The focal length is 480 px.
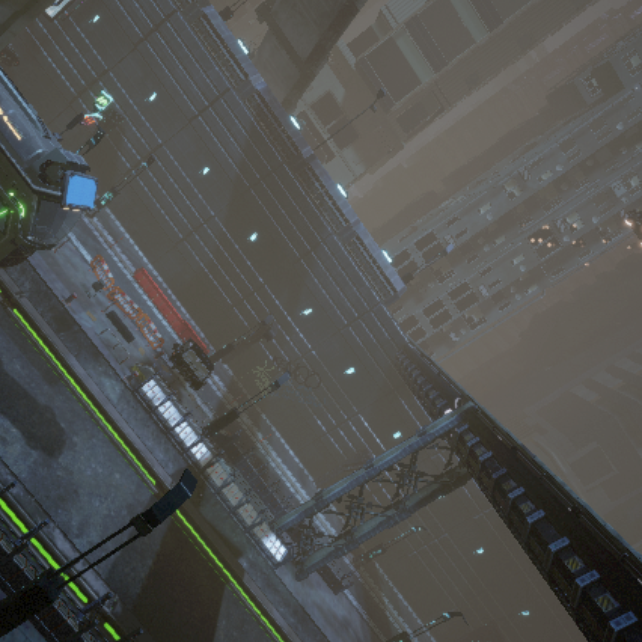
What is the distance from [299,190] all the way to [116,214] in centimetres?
1325

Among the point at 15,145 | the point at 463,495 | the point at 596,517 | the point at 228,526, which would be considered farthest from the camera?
the point at 463,495

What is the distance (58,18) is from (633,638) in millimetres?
41505

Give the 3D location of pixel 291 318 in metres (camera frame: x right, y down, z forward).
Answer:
(-2.36, -0.16, 35.63)

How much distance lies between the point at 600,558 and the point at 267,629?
1434cm

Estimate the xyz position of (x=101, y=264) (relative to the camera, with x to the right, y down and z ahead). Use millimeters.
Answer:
(-11596, -2977, 24216)

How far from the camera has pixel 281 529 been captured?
23.2 metres

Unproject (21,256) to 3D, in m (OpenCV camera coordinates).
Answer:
(-12.18, -2.61, 18.33)

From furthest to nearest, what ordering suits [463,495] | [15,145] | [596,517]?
[463,495] → [15,145] → [596,517]

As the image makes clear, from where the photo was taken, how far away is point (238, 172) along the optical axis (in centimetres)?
3327

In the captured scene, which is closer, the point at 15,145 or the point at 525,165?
the point at 15,145

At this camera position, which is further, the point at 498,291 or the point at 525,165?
the point at 498,291

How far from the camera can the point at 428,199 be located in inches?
2534

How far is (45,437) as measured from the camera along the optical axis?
1570 centimetres

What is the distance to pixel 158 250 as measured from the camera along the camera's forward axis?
3411cm

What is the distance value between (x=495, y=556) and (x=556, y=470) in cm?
1759

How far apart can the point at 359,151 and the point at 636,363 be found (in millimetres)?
39885

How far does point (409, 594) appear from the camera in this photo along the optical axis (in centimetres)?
3980

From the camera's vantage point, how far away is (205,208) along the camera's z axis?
33542 millimetres

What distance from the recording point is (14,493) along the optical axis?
12.3 metres

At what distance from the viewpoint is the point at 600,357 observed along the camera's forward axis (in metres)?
62.5

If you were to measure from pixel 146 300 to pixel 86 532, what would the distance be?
16723 millimetres

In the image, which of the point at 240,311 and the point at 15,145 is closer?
the point at 15,145
